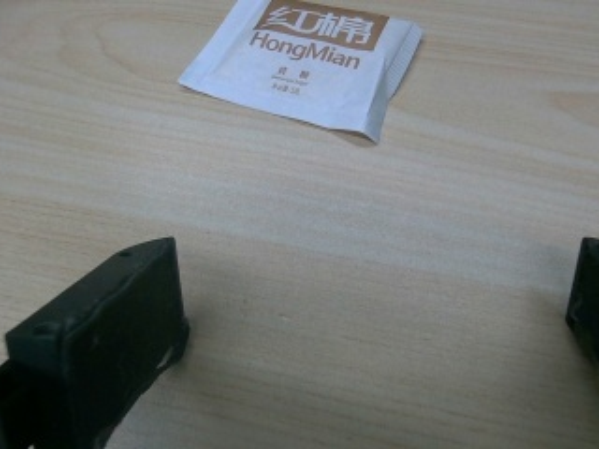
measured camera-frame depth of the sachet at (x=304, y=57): 5.2 inches
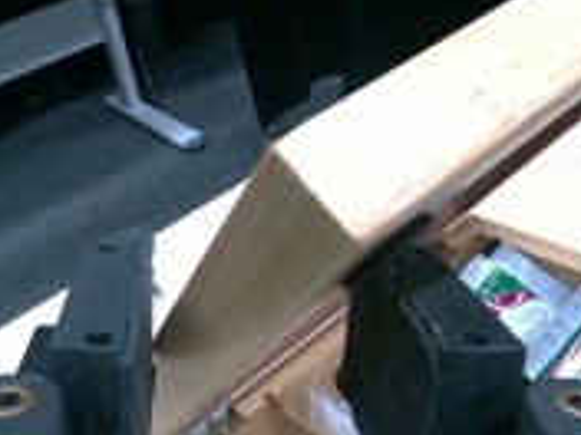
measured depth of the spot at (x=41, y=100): 91.8 inches
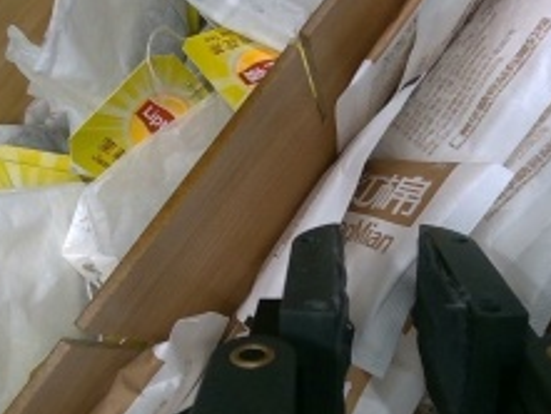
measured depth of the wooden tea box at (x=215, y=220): 4.6 inches
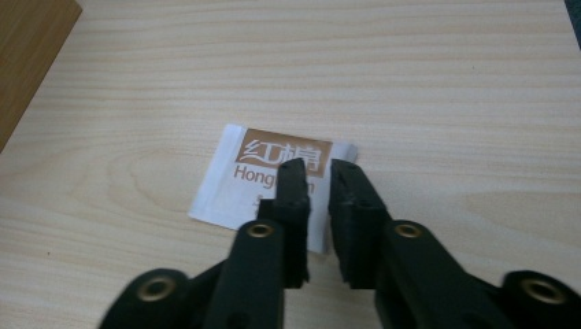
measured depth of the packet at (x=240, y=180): 5.4 inches
